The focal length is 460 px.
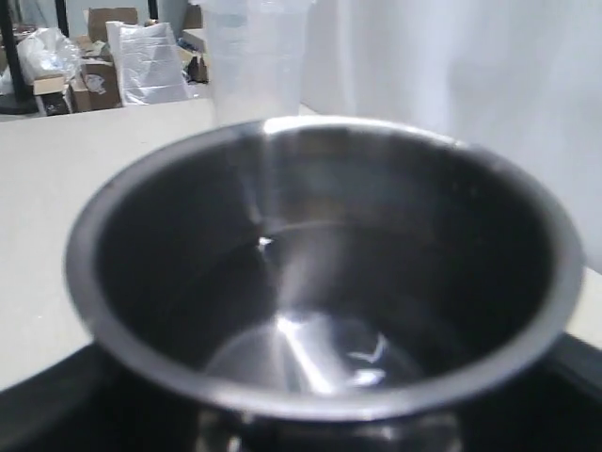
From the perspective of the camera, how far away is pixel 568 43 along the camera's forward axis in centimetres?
34.8

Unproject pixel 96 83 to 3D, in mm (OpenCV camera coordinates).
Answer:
(-1230, -745, 2824)

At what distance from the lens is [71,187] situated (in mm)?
429

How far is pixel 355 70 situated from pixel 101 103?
242.6 centimetres

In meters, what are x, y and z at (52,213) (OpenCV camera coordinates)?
(-0.206, 0.005, 0.389)

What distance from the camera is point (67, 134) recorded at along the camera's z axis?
53.6 centimetres

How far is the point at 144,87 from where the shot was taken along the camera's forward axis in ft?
9.13

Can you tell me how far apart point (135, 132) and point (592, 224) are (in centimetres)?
47.4

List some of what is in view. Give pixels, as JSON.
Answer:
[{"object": "cup", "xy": [321, 273]}]

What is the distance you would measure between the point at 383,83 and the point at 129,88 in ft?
8.43

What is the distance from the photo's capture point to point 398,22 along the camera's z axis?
478 millimetres

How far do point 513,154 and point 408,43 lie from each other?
0.16m

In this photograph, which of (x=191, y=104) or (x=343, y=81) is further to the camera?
(x=191, y=104)

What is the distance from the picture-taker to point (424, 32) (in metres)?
0.46

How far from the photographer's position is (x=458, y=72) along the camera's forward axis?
43.7cm

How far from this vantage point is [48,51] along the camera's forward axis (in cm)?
282.2

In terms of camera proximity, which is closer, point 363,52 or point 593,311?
point 593,311

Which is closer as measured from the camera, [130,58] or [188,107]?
[188,107]
